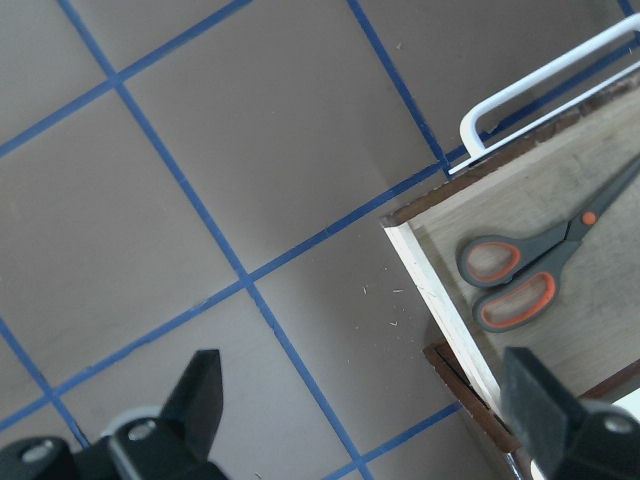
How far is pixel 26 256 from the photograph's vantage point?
1.546 ft

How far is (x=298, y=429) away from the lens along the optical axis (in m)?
0.504

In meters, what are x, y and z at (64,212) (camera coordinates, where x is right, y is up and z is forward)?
(-0.265, 0.027, 0.469)

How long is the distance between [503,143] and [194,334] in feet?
1.149

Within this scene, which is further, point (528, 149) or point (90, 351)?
point (90, 351)

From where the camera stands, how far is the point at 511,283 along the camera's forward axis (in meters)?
0.361

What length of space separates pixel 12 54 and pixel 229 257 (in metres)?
0.287

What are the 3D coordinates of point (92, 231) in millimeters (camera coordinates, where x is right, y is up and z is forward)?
(-238, 7, 472)

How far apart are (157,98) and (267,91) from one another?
0.357 feet

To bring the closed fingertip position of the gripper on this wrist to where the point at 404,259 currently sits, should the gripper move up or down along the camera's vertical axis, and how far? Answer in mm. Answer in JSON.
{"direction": "up", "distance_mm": 23}

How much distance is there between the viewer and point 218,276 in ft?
1.583

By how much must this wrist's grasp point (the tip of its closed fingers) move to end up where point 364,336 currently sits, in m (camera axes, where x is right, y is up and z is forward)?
(0.027, -0.065, 0.337)

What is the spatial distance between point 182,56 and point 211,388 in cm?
41.1

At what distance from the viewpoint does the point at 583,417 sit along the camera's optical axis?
10.4 cm

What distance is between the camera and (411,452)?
0.512 meters

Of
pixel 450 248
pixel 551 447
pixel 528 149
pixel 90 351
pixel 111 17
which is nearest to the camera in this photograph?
pixel 551 447

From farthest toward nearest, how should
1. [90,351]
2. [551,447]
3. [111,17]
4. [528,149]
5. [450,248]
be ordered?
[90,351], [111,17], [450,248], [528,149], [551,447]

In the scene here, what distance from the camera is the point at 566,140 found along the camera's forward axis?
1.094 ft

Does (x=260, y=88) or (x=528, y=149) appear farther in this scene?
(x=260, y=88)

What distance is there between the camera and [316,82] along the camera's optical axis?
1.534ft

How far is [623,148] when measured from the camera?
370mm

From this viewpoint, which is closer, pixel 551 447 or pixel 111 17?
pixel 551 447

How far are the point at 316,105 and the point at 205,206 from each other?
15.2 cm

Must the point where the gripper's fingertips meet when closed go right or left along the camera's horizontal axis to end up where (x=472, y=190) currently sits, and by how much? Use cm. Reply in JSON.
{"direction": "right", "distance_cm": 9.0}

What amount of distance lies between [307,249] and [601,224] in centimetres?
26.5

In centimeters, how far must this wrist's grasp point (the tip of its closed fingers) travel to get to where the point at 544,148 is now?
24.2

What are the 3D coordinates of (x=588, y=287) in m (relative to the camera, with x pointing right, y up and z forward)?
(0.207, -0.039, 0.371)
